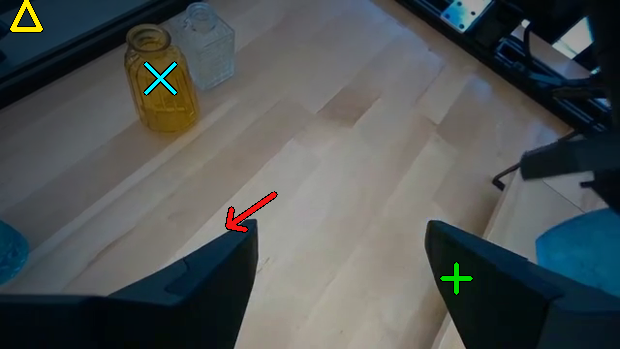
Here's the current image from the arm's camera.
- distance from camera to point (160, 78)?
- roughly 0.294 m
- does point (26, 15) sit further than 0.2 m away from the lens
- yes
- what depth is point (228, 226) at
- roughly 0.332 m
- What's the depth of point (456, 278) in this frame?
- roughly 0.087 m
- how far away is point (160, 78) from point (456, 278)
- roughly 0.302 m
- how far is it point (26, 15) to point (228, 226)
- roughly 0.348 m
